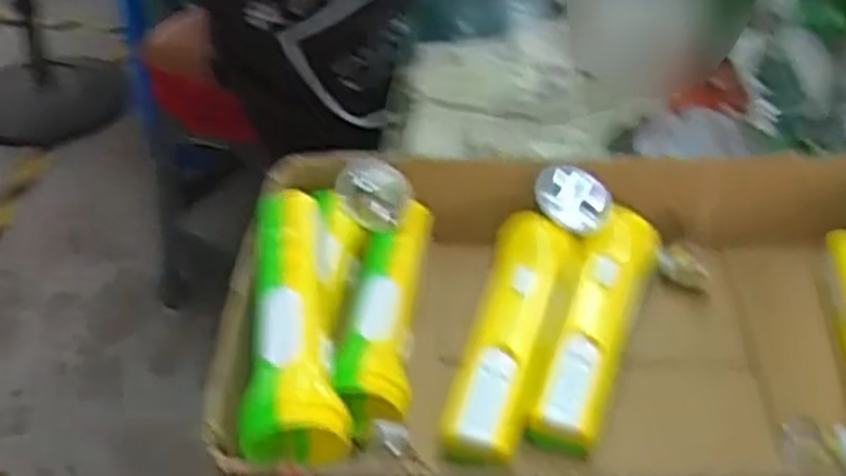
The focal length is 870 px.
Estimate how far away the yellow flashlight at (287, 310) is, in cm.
47.7
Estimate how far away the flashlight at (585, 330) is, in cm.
54.4
